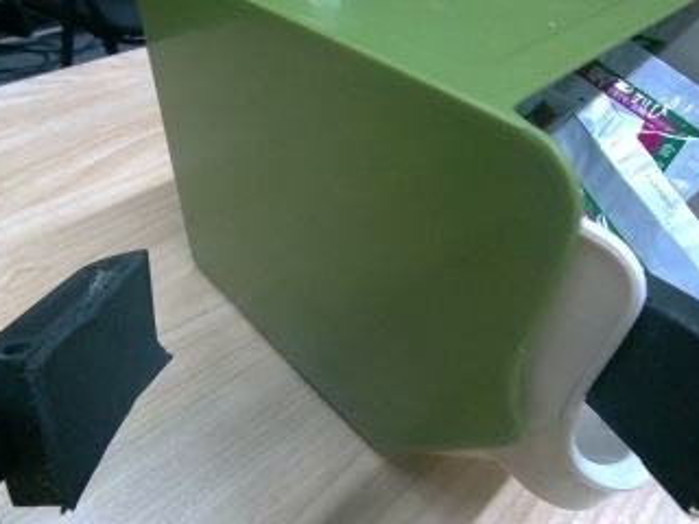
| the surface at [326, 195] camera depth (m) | 0.112 |
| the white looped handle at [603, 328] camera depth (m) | 0.075 |
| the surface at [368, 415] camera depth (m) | 0.153 |
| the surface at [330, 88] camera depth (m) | 0.093 |
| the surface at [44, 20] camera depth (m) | 1.669 |
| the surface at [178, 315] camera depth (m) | 0.194 |
